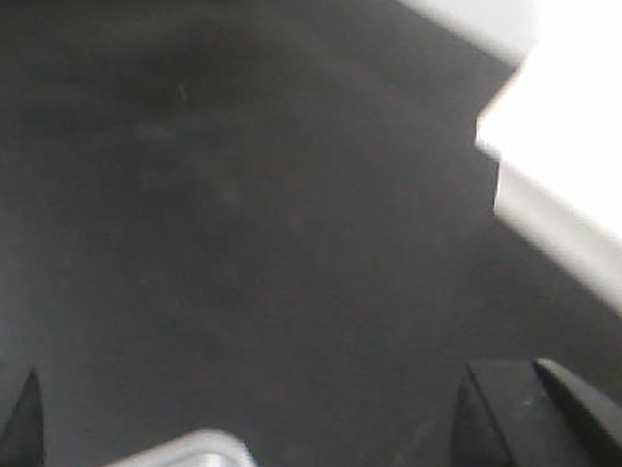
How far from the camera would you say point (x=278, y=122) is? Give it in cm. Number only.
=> 66.3
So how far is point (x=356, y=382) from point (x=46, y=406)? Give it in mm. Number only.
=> 159
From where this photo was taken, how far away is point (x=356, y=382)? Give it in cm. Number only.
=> 43.1
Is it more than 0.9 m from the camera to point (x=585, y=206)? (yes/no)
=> No.
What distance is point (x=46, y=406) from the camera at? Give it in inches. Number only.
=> 15.0
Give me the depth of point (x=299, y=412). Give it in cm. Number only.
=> 40.6
